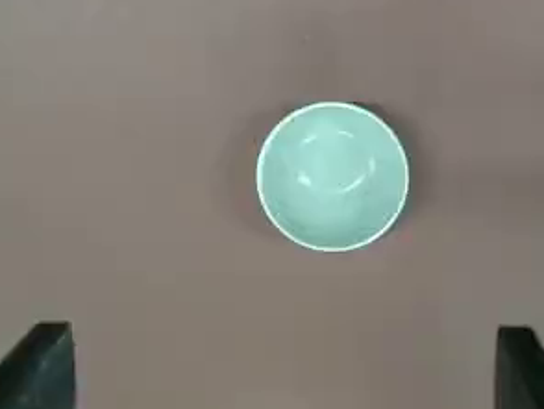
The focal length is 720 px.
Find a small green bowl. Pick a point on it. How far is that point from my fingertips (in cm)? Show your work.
Where the fingertips would meet: at (288, 337), depth ≈ 15.6 cm
Small green bowl: at (333, 169), depth ≈ 61.2 cm
Ahead = object depth − fingertip depth = 61.2 − 15.6 = 45.6 cm
Right of the fingertips ≈ 1.4 cm
Down from the fingertips ≈ 0.4 cm
Total distance = √(ahead² + right² + down²) = √(45.6² + 1.4² + 0.4²) = 45.6 cm
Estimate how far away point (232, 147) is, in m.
0.627
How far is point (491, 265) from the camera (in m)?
0.627
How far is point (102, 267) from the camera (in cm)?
64.3
